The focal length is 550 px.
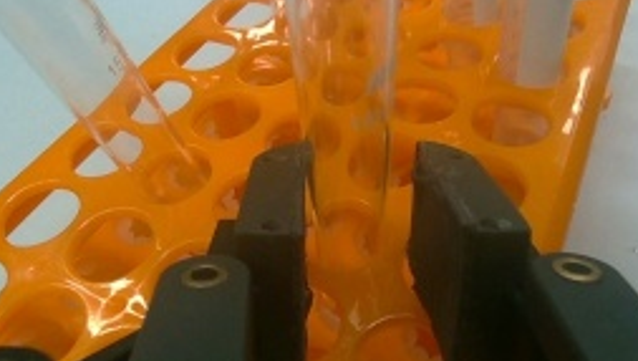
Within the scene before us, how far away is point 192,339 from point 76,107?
6.2cm

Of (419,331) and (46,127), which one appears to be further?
(46,127)

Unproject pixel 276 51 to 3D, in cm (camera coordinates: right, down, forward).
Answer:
(-1.2, -3.8, 16.2)

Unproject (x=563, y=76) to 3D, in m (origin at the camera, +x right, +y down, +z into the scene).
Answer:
(0.063, -0.026, 0.141)

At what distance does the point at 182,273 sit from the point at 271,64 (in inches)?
3.89

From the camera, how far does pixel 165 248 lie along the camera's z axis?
0.116 meters

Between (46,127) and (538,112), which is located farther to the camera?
(46,127)

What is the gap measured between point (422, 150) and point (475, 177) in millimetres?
14

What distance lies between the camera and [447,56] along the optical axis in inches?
6.05

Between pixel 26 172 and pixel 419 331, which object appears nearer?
pixel 419 331

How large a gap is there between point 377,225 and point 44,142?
0.177 meters

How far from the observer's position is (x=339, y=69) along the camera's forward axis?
75 mm

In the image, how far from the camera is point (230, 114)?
0.147 meters

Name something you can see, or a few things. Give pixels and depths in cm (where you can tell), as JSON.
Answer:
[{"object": "orange plastic tube rack", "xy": [165, 208], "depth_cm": 12.4}, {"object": "clear glass test tube", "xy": [341, 84]}]

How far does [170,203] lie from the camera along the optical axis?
0.125 meters

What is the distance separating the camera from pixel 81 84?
0.320 feet

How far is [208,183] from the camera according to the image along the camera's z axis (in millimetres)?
128

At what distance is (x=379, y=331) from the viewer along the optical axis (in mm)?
90
